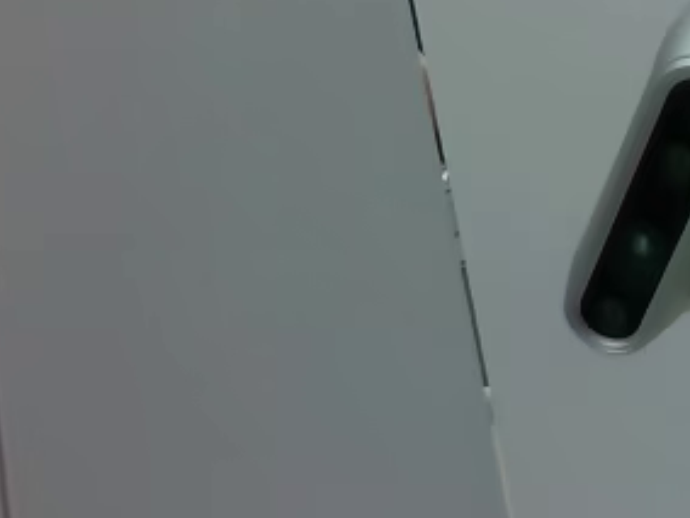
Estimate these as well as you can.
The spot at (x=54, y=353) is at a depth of 0.578 m.
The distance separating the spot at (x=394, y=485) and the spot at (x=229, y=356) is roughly 0.153 m.
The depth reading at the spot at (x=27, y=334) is 0.566 m.
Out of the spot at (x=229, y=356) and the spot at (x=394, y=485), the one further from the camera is the spot at (x=394, y=485).
